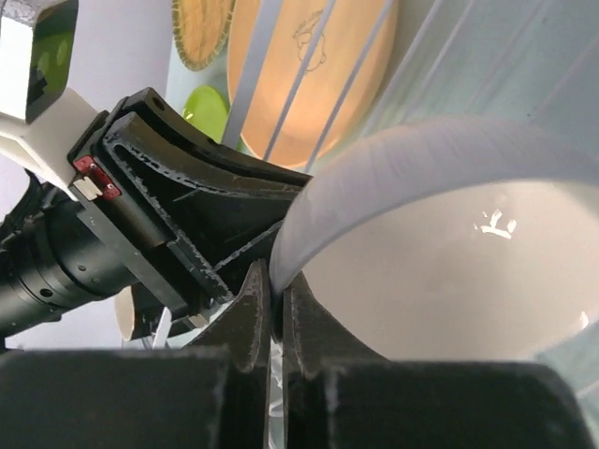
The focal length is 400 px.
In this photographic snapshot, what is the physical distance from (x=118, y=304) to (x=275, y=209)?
0.345 m

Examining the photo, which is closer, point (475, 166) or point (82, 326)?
point (475, 166)

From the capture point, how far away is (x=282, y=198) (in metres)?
0.185

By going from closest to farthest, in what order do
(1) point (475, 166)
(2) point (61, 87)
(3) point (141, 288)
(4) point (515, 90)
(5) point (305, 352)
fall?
(5) point (305, 352), (1) point (475, 166), (2) point (61, 87), (4) point (515, 90), (3) point (141, 288)

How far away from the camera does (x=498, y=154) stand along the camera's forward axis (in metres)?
0.097

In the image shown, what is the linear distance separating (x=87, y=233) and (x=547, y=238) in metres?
0.188

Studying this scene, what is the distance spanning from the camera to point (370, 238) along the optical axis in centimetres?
16.7

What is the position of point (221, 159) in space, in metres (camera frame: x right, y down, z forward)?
(-0.037, -0.030, 0.187)

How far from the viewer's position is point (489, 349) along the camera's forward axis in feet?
0.562

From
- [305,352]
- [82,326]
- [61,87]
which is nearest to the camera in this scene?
[305,352]

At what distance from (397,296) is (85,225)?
0.463ft

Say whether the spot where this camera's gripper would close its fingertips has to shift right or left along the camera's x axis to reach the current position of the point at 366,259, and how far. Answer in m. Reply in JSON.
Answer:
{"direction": "right", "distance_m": 0.036}

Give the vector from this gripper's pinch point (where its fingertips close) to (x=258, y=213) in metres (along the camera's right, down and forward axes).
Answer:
(-0.011, -0.022, 0.035)

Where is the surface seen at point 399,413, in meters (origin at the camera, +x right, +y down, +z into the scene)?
(0.008, 0.015, 0.031)

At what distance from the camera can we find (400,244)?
172mm

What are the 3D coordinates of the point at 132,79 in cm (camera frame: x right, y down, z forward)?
(-27.0, -23.5, 63.8)

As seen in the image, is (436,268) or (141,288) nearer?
(436,268)

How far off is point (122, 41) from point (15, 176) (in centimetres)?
27.0

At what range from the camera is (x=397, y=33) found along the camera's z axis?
10.25 inches

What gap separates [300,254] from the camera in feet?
0.367

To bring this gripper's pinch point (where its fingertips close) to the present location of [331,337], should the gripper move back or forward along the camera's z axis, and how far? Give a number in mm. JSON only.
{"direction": "back", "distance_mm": 68}

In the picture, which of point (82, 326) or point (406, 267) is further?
point (82, 326)

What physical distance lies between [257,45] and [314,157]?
0.393 feet

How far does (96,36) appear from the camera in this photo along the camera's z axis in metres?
0.581

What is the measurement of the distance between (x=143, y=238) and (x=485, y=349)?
5.95 inches

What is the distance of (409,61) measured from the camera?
0.838ft

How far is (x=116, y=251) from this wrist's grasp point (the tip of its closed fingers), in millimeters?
72
